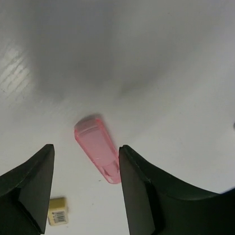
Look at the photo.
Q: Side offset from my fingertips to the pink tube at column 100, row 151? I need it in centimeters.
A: Right: 1.3cm
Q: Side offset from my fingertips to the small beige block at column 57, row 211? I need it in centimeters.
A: Left: 3.3cm
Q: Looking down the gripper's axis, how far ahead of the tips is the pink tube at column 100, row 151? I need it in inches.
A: 1.2in
